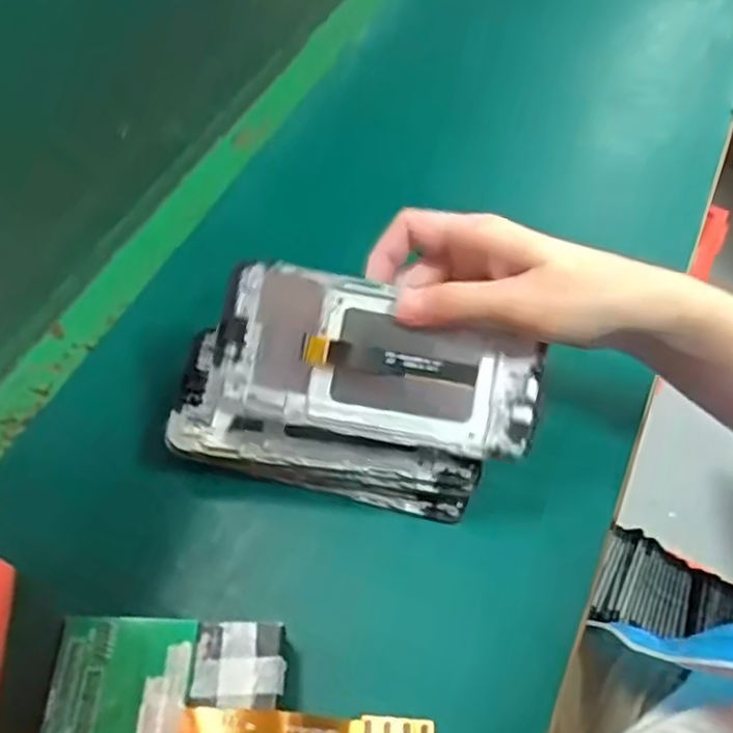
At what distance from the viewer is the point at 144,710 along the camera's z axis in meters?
0.289

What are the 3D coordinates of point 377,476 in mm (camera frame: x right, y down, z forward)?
(6, 55, 356)

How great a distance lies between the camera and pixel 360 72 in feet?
1.954

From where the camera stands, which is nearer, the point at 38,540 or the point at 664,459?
the point at 38,540

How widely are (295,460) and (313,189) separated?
425 millimetres

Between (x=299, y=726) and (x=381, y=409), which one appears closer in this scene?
(x=299, y=726)

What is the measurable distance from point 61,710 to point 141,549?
88 millimetres

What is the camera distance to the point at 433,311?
32.9 centimetres

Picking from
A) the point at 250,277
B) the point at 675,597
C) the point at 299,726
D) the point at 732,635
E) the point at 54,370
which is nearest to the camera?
the point at 299,726

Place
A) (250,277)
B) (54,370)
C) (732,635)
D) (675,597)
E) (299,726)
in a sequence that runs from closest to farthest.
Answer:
1. (299,726)
2. (250,277)
3. (54,370)
4. (732,635)
5. (675,597)

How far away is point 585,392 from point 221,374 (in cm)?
21.9

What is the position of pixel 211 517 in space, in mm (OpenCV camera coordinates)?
(-82, 80, 373)

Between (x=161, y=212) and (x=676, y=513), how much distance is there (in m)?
0.981

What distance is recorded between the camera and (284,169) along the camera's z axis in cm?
69.0

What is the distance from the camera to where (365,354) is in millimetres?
341

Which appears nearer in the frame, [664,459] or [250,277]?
[250,277]

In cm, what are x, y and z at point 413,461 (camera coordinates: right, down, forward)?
(2.4, 4.8, 35.8)

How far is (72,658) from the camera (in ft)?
0.979

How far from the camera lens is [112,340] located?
0.425m

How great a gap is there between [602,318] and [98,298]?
0.982 feet

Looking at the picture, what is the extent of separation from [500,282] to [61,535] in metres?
0.253

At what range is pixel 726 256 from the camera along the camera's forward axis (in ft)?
5.032

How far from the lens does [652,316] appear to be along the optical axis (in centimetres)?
31.9
